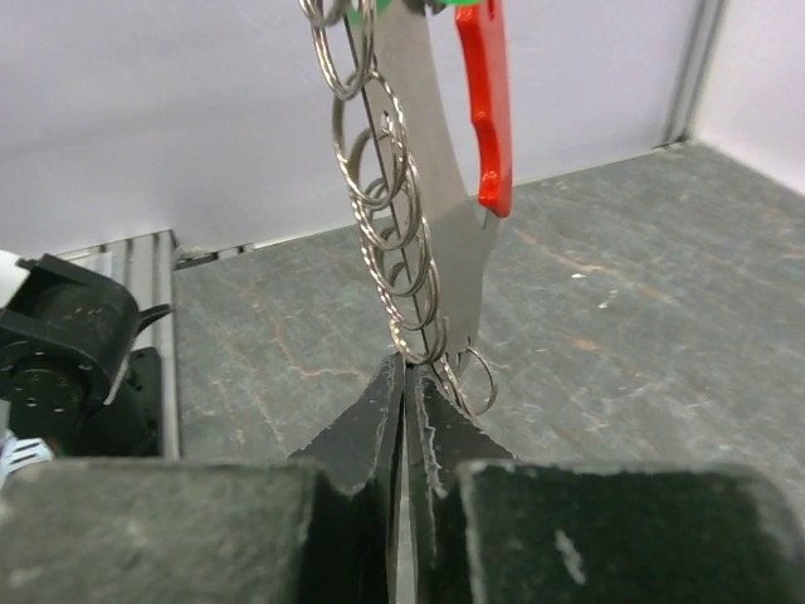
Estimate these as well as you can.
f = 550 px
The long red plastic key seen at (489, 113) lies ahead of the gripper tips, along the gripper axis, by 0.04 m.
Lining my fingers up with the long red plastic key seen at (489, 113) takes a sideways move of 0.02 m right.
